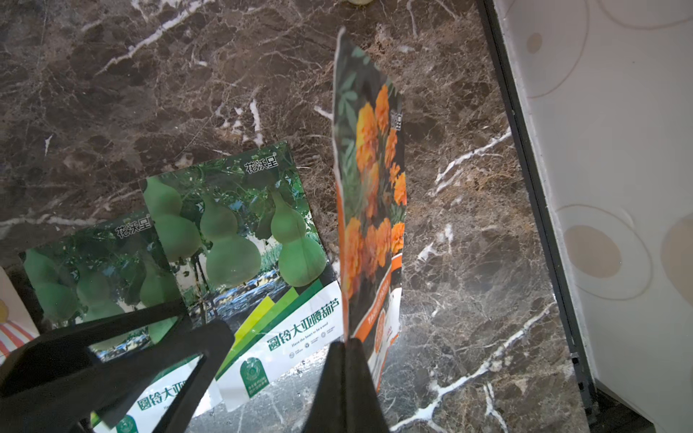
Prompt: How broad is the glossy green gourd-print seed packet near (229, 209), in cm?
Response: 12.0 cm

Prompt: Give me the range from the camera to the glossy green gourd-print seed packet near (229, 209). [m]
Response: 0.208 m

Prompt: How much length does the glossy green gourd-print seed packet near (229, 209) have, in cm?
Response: 18.9 cm

